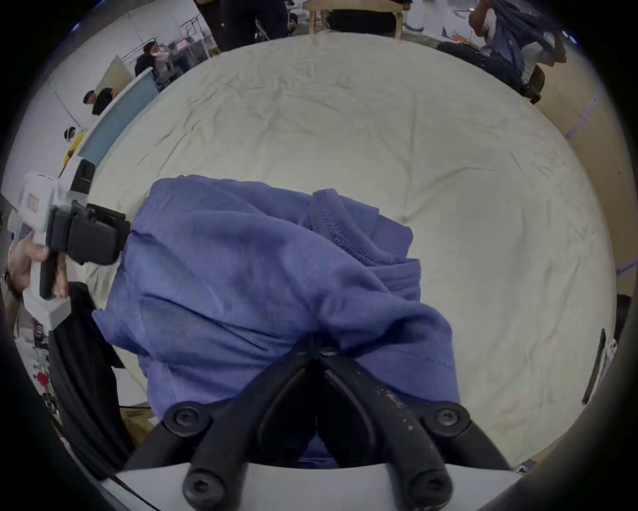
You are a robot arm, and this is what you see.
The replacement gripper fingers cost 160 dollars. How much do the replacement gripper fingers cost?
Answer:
160 dollars
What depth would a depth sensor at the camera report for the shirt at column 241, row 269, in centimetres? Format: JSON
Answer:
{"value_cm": 10.6}
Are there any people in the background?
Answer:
Yes, there are people in the background.
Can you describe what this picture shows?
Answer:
A fisheye view from a gripper shows a crumpled blue-purple garment on a table with a pale cover, with another hand-held device at the left and people in the background.
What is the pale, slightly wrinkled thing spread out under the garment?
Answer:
A table covering
